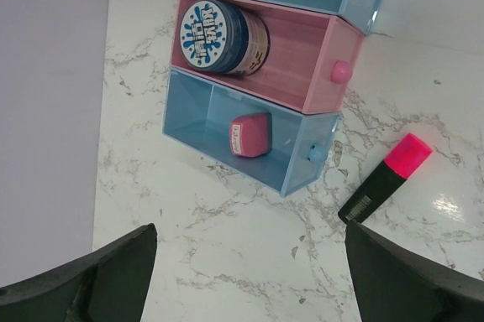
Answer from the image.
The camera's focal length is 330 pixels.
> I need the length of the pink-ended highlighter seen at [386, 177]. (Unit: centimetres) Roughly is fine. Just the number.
10
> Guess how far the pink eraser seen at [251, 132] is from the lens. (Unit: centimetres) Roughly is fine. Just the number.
34
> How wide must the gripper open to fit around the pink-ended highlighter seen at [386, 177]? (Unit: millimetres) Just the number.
27
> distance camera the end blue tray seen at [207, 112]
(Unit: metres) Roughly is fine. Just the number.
0.41
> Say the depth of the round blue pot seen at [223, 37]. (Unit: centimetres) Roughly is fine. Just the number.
30
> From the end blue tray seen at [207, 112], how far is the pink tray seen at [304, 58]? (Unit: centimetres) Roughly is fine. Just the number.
14
